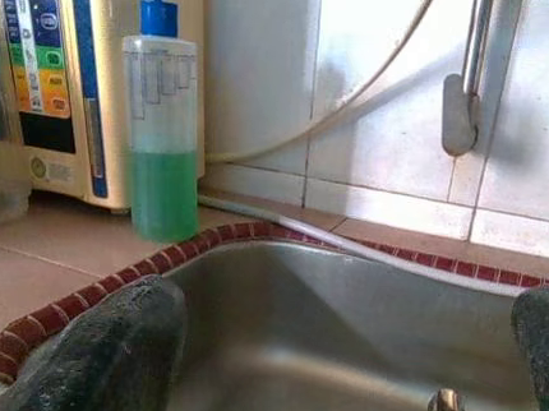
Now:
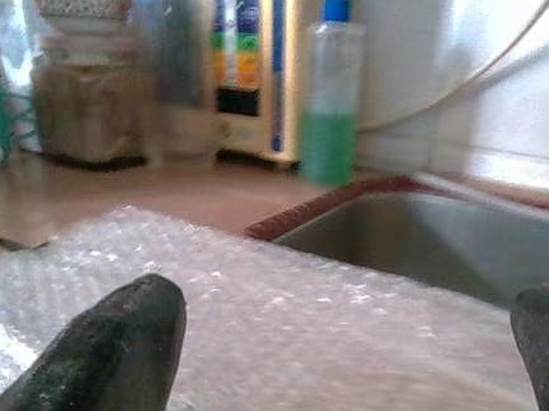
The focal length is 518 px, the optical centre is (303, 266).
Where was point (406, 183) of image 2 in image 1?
[270, 230]
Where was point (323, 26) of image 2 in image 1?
[137, 41]
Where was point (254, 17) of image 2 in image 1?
[53, 26]
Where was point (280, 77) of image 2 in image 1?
[92, 103]
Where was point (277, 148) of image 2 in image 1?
[100, 193]
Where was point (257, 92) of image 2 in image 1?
[68, 122]
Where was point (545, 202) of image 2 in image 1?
[429, 254]
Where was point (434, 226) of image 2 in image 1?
[304, 281]
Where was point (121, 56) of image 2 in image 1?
out of view
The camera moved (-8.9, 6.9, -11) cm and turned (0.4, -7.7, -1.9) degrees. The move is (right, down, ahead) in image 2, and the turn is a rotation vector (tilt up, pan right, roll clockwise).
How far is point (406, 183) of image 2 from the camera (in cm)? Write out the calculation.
Same point in image 1: (270, 230)
Lens distortion: small
Corrected for the turn = (270, 230) rotated by (-0.4, 7.7, 1.9) degrees = (341, 234)
Shift in x = 341 - 406 = -65 px
Pixels from centre = 341 - 303 = 38 px
Depth = (focal length × move right - pixels from centre × move ahead) / shift = (518 × (-8.9) - 38 × (-11)) / (-65) = (-4610.2 - (-418)) / (-65) = -4192.2 / (-65) = 64.5 cm
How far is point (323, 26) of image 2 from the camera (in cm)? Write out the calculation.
Same point in image 1: (137, 41)
Lens distortion: small
Corrected for the turn = (137, 41) rotated by (-0.4, 7.7, 1.9) degrees = (219, 48)
Shift in x = 219 - 323 = -104 px
Pixels from centre = 219 - 303 = -84 px
Depth = (focal length × move right - pixels from centre × move ahead) / shift = (518 × (-8.9) - (-84) × (-11)) / (-104) = (-4610.2 - 924) / (-104) = -5534.2 / (-104) = 53.2 cm
